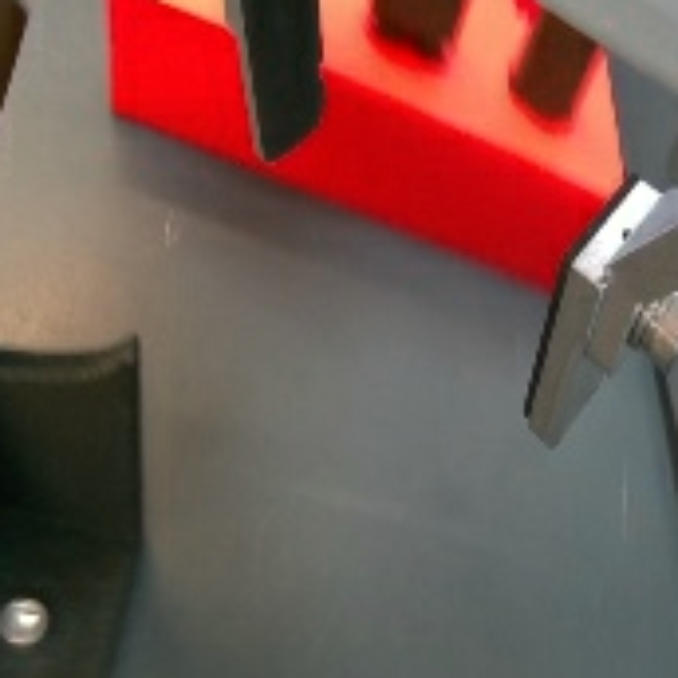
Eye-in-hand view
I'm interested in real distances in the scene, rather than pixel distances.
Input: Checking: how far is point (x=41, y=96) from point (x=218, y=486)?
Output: roughly 16.3 centimetres
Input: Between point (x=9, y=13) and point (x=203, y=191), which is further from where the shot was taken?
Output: point (x=203, y=191)
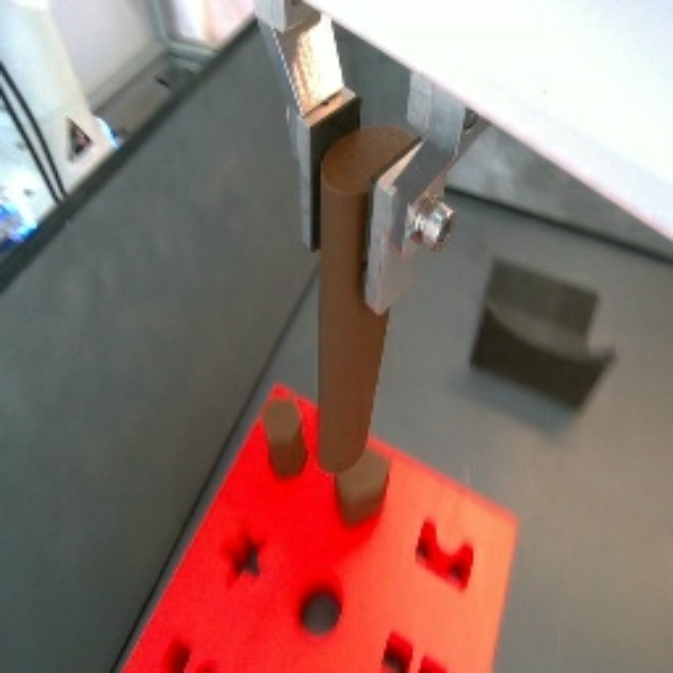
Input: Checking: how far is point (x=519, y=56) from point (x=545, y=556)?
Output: roughly 38.1 centimetres
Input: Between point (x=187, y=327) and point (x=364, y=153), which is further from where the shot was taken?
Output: point (x=187, y=327)
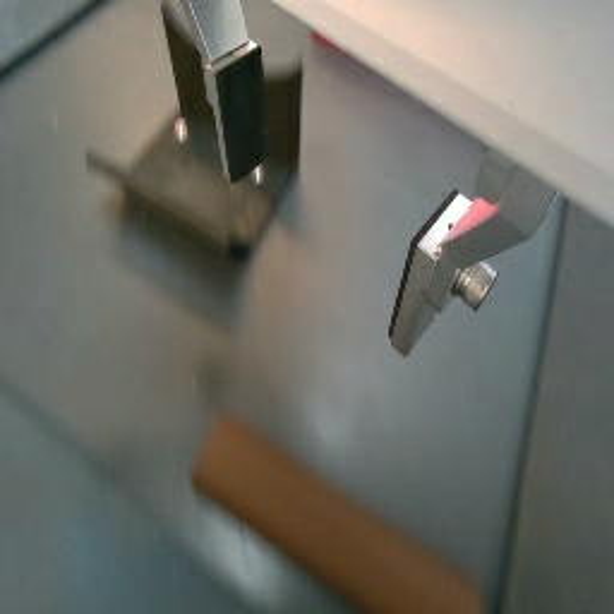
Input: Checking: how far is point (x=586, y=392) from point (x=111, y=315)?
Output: roughly 30.2 centimetres
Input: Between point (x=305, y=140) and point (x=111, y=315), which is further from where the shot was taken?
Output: point (x=305, y=140)
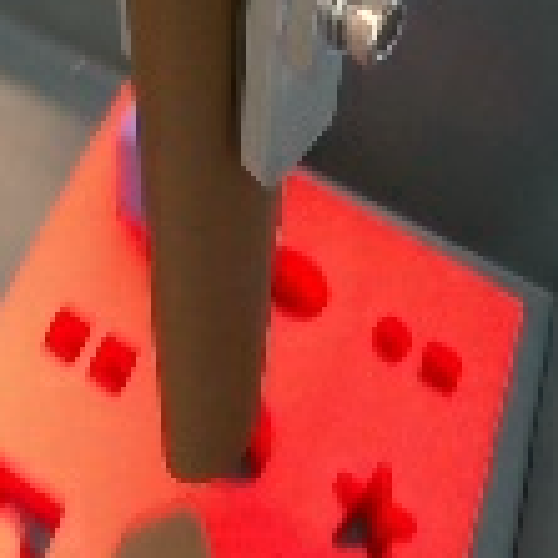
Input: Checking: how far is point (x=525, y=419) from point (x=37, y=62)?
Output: roughly 33.3 centimetres
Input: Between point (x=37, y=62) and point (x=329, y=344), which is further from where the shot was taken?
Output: point (x=37, y=62)
